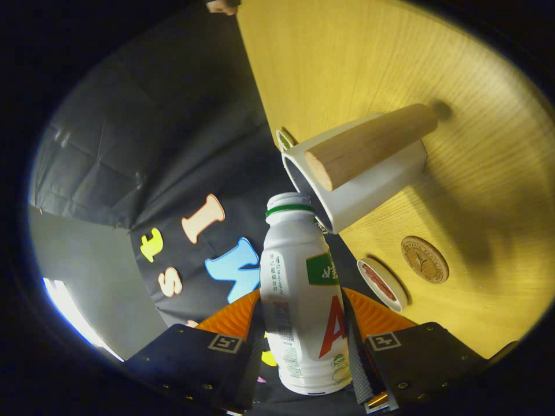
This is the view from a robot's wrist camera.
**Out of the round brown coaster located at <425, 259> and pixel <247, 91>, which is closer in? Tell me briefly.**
Should be the round brown coaster located at <425, 259>.

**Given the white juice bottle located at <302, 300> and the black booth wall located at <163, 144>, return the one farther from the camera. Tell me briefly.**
The farther one is the black booth wall.

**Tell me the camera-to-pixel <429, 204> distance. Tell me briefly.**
I'd estimate 137 millimeters.

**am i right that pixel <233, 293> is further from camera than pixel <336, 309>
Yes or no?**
yes

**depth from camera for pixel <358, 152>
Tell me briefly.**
Maybe 79 millimeters.

